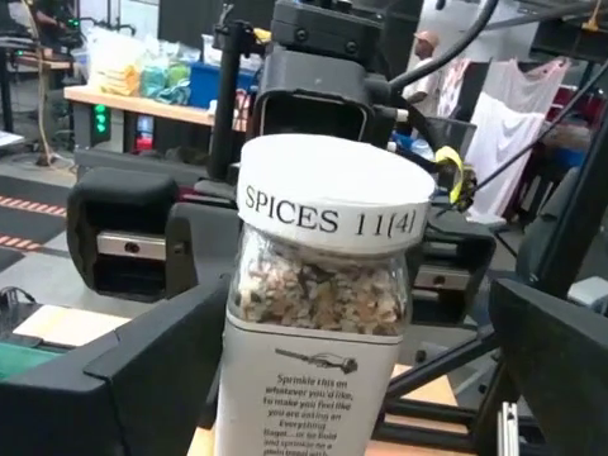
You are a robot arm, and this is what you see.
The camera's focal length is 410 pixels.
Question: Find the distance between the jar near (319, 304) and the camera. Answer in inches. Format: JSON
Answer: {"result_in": 3.5}

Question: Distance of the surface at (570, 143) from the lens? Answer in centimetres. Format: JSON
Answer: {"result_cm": 395.0}

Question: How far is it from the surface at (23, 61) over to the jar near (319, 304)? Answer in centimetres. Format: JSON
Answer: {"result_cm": 489.3}

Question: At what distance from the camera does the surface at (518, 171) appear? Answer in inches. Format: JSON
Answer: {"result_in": 150.9}

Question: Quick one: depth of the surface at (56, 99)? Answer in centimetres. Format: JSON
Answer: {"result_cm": 432.5}

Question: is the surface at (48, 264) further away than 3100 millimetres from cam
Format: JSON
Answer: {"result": false}

